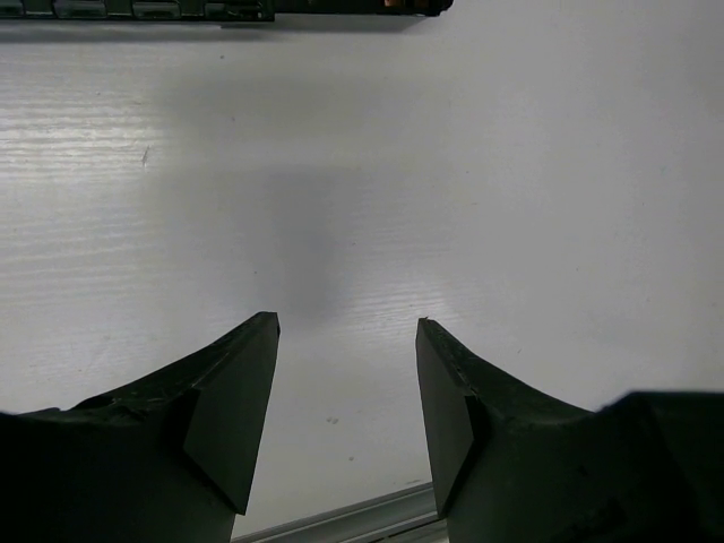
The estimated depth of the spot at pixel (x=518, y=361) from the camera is 37.1cm.
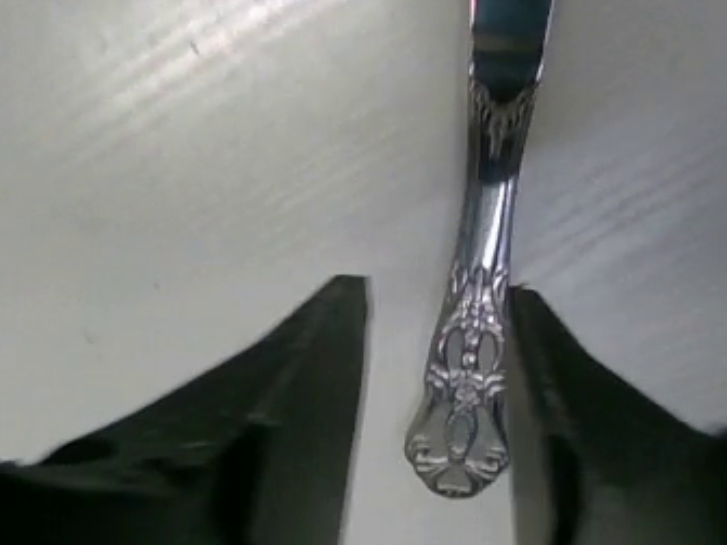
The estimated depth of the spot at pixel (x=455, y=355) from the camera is 20.3cm.
